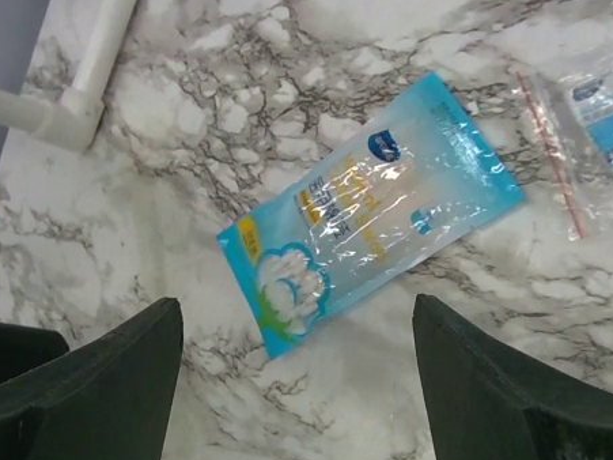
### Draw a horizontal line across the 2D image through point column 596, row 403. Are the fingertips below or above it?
In the 2D image, the fingertips are above point column 596, row 403.

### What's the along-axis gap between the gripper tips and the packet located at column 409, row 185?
5.3 in or so.

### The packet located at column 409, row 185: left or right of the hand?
Right, that's it.

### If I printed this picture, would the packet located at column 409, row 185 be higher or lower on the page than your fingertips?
The packet located at column 409, row 185 is higher in the picture.

